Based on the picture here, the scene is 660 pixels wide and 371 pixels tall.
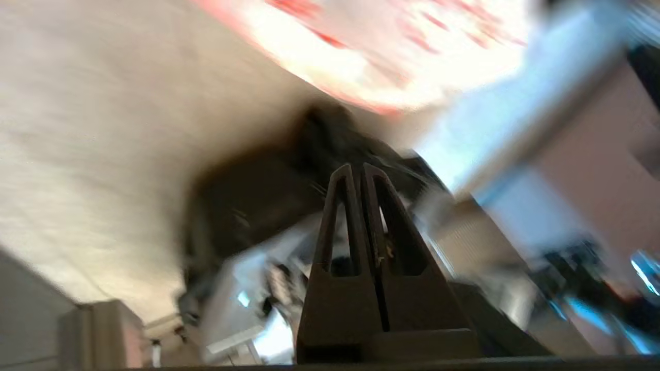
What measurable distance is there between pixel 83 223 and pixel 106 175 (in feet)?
0.453

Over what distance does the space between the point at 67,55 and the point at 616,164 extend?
1.399 meters

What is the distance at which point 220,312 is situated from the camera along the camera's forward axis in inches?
21.95

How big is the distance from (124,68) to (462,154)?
3.001 ft

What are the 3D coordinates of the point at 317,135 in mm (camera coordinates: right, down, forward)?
(-19, -94, 569)

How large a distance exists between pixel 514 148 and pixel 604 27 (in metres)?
0.462

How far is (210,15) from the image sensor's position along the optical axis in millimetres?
428

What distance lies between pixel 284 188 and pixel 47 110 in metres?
0.325

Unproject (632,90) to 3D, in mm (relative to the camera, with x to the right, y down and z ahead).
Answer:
(912, -301, 995)

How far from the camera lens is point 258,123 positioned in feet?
1.973

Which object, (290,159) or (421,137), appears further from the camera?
(421,137)

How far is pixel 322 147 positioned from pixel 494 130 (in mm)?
676

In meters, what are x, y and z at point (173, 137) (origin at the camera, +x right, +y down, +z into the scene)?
(-0.255, -0.087, 0.551)

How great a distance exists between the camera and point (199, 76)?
486 millimetres

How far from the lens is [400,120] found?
77.0 centimetres

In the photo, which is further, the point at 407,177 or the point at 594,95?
the point at 594,95

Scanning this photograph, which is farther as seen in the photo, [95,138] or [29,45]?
[95,138]

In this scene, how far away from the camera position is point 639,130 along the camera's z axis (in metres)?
1.002

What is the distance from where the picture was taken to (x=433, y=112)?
2.608ft

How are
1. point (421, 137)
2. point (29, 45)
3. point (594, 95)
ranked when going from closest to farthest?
point (29, 45) < point (421, 137) < point (594, 95)

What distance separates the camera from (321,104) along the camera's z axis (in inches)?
24.56

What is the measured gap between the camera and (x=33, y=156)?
1.577 feet

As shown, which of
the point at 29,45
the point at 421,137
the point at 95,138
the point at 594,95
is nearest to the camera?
the point at 29,45
